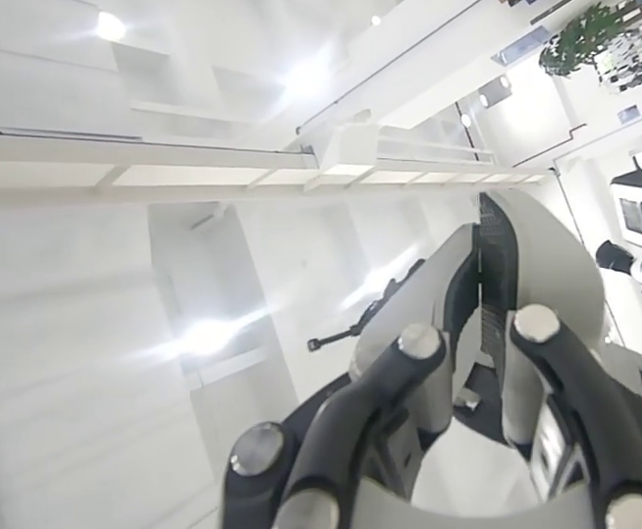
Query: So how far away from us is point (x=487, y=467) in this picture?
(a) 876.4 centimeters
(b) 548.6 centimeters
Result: (b)
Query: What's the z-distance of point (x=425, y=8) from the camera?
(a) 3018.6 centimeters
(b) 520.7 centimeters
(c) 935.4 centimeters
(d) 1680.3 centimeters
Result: (b)
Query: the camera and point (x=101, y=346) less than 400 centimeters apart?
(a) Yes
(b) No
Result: (b)
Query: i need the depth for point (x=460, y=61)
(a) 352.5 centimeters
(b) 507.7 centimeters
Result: (b)
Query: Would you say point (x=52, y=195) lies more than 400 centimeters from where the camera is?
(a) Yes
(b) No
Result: (a)
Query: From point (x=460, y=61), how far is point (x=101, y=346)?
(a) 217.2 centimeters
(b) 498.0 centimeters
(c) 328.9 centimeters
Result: (b)
